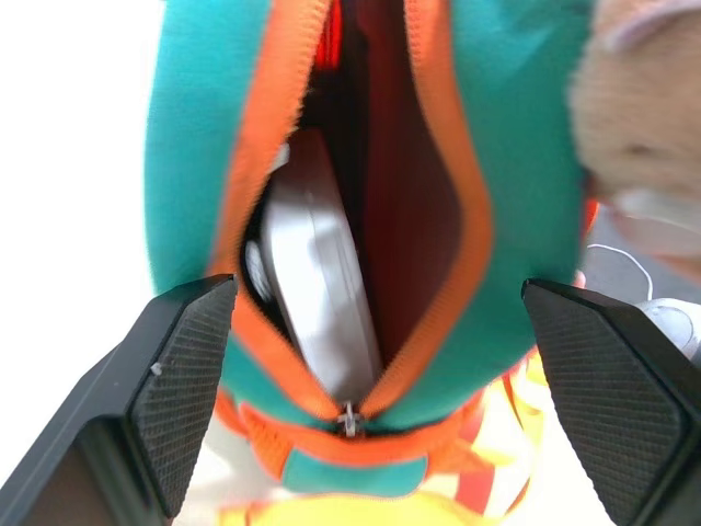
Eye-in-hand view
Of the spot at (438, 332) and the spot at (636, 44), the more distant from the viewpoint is the spot at (438, 332).
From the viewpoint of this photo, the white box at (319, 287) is 11.9 cm away.
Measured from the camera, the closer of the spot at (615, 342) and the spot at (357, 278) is the spot at (615, 342).
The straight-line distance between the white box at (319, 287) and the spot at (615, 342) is 7.2 cm.
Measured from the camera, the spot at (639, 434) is 6.4 cm away.
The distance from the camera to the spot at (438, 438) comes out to 14.0 cm.
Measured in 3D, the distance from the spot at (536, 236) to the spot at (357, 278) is 5.0 cm.
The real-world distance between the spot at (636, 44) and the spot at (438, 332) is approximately 7.2 cm.
